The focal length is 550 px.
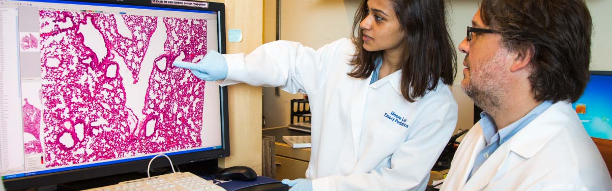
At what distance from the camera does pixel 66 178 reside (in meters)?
1.22

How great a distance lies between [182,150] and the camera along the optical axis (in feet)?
4.57

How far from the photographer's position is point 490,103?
1.18 metres

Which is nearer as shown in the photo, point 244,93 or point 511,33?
point 511,33

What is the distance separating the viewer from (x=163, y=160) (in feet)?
4.45

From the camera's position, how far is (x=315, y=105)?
1.67 m

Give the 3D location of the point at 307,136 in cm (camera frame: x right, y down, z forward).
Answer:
(1, 19, 257)

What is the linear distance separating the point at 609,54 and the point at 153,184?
5.74ft

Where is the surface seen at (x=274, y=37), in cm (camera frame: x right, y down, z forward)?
(-19, -36, 344)

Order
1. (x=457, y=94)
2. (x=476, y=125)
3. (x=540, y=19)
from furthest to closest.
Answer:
1. (x=457, y=94)
2. (x=476, y=125)
3. (x=540, y=19)

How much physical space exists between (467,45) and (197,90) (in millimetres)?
674

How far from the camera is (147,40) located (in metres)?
1.32

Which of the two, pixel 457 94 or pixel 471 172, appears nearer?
pixel 471 172

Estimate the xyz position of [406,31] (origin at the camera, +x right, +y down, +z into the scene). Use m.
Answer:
(0.28, -0.18, 1.54)

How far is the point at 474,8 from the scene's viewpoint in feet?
8.02

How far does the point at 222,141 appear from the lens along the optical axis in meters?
1.45

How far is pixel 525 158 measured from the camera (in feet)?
3.46

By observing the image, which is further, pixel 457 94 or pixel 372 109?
pixel 457 94

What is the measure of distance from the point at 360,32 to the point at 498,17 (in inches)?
20.4

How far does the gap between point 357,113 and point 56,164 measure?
2.49ft

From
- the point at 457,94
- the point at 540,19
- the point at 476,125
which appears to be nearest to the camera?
the point at 540,19

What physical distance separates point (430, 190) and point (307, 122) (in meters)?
1.35

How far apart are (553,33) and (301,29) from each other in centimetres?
226
